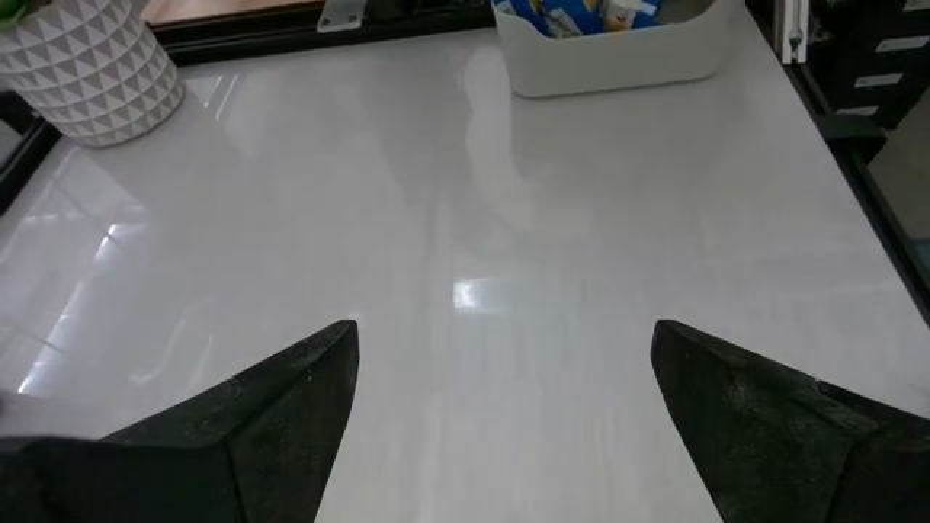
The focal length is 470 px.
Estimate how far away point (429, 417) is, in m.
0.276
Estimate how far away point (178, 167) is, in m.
0.445
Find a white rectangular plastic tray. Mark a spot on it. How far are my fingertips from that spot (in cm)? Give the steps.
Where the fingertips would meet: at (512, 348), depth ≈ 11.0 cm
White rectangular plastic tray: at (611, 57), depth ≈ 37.1 cm
Forward = object depth - fingertip depth = 37.1 - 11.0 = 26.1 cm
Right of the fingertips ≈ 10.2 cm
Down from the fingertips ≈ -18.4 cm
Straight-line distance = √(forward² + right² + down²) = √(26.1² + 10.2² + (-18.4)²) = 33.5 cm
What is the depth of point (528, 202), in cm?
35.5
